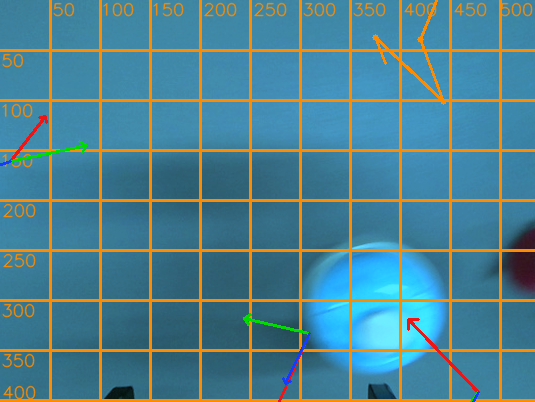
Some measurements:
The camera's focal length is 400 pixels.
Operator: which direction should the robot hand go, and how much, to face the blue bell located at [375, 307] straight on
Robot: Right 5 centimeters and up 3 centimeters
